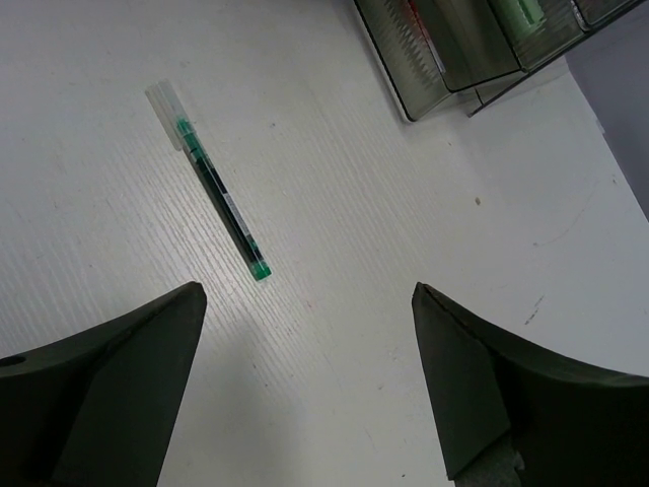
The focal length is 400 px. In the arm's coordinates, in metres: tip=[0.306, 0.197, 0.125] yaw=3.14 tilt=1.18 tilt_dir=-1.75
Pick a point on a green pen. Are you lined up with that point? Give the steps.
Green pen: at (163, 98)
Going straight down, the gripper lands at: (244, 316)
Error right in the image ≈ -0.062 m
Error up in the image ≈ 0.135 m
Image right, in the arm's axes = (cos(yaw), sin(yaw)) = (cos(3.14), sin(3.14)) = (-1.000, 0.002)
Image up, in the arm's axes = (-sin(yaw), cos(yaw)) = (-0.002, -1.000)
Move = error right · image right + error up · image up = -0.062 · (-1.000, 0.002) + 0.135 · (-0.002, -1.000) = (0.062, -0.135) m
Target = tip + move = (0.306, 0.197) + (0.062, -0.135) = (0.368, 0.062) m
Length of the move = √(0.062² + (-0.135)²) = 0.149 m
Lined up (within 0.02 m)? 0.149 ≥ 0.02, so no
